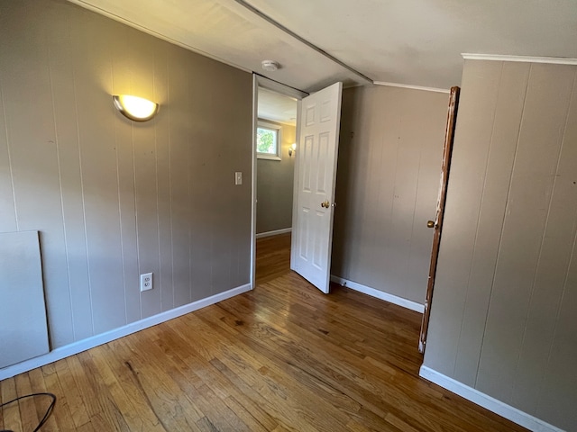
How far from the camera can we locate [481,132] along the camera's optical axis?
134 cm

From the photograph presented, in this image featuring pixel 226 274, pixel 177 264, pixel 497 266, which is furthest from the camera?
pixel 226 274

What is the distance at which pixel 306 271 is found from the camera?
2.98m

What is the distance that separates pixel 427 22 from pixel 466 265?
1.23 meters

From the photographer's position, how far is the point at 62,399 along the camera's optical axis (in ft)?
4.50

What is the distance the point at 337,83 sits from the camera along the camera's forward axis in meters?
2.29

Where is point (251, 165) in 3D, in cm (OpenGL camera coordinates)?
(-35, 49, -253)

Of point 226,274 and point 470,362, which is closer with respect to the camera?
point 470,362

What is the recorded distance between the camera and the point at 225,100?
2.24m

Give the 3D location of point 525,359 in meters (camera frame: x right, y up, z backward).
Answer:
(1.20, -0.73, -1.32)

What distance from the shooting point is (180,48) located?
192 cm

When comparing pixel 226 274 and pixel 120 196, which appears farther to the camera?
pixel 226 274

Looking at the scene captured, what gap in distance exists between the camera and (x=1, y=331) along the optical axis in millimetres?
1430

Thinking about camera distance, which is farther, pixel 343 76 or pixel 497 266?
pixel 343 76

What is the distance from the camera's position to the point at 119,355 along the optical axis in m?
1.70

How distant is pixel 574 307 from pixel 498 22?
50.4 inches

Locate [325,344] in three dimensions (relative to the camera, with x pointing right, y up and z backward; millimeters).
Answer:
(271, -932, -1898)

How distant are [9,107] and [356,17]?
1811 mm

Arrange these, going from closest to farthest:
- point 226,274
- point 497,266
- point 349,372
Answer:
point 497,266
point 349,372
point 226,274

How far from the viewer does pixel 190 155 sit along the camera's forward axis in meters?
2.08

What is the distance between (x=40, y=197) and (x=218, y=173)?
1.16 metres

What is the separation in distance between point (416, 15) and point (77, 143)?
1.92m

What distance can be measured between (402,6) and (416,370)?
1.99 metres
